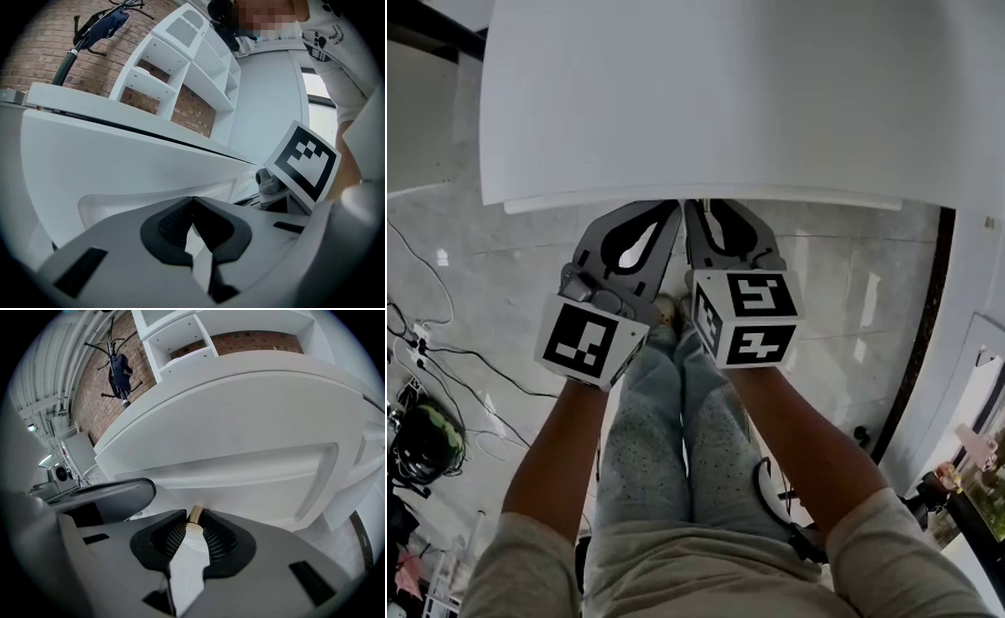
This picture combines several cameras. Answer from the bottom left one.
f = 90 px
how far away is the spot at pixel [143, 389] from the camera in this shot
Answer in inches. Round it.
About 24 in
Which is more close to camera, the spot at pixel [115, 409] or the spot at pixel [193, 518]?
The spot at pixel [193, 518]
